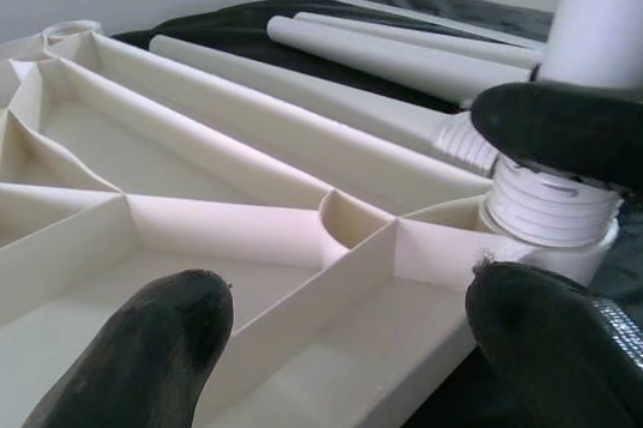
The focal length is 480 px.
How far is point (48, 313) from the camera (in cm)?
19.5
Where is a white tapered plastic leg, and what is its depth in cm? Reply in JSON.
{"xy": [446, 76], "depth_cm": 34.0}
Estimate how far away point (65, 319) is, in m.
0.193
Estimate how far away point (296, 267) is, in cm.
20.3
